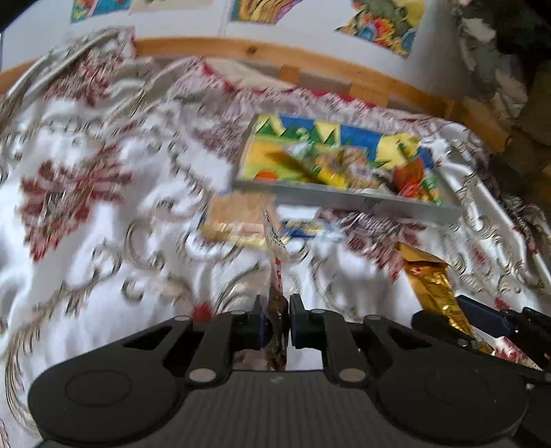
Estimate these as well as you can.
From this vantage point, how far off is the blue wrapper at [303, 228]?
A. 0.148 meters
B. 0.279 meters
B
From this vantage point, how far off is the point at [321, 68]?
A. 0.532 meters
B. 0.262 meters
A
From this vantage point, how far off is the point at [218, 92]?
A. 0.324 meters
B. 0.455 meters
B
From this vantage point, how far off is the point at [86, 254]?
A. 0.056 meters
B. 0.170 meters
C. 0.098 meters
B
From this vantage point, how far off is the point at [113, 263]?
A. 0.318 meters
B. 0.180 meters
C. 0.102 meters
B
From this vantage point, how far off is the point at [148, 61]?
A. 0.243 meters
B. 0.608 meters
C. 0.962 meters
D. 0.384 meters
D
